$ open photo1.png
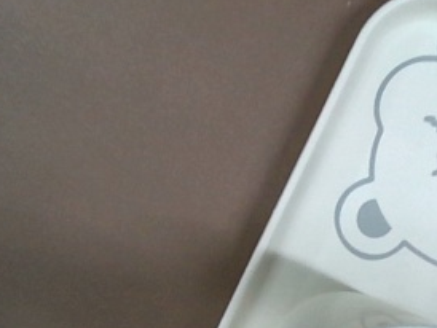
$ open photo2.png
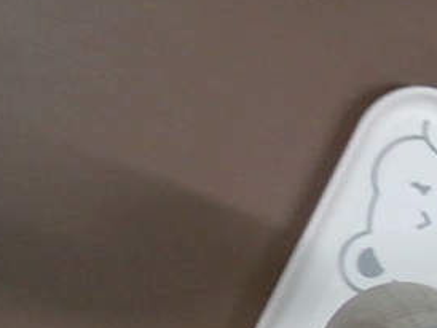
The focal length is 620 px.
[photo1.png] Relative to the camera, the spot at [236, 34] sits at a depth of 9.2 inches.
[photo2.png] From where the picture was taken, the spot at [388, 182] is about 11.4 inches away.
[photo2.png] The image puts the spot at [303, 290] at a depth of 11.4 inches.
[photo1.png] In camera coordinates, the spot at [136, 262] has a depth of 9.2 inches.
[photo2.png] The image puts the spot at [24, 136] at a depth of 11.5 inches.
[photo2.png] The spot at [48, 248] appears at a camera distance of 11.5 inches.
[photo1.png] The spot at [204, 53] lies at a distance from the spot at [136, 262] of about 3.1 inches.
